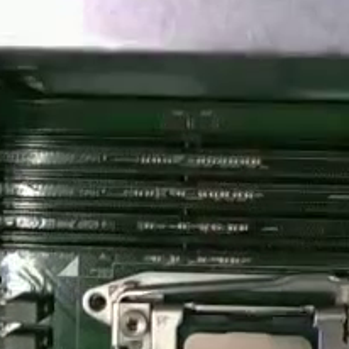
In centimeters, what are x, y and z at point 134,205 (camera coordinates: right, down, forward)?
(-1.2, 1.0, 20.9)

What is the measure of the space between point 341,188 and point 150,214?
0.193ft

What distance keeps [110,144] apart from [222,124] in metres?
0.035

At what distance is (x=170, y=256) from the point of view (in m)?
0.209

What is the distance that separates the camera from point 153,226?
209mm

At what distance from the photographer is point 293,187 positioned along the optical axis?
0.202 m

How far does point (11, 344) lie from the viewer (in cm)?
21.1

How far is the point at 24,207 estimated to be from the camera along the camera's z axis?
0.701 ft

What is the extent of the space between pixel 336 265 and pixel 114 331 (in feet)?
0.230

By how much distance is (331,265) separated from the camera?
20.1 cm

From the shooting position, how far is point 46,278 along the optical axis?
0.706 feet

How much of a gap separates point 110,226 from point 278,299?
0.056 m

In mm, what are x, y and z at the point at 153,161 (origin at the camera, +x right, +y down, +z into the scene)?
(-6, -4, 208)

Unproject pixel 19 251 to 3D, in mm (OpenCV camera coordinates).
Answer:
(-47, 24, 215)

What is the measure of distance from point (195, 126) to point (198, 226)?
0.030 metres

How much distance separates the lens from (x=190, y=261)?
0.682ft

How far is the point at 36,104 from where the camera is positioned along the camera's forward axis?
21.3cm
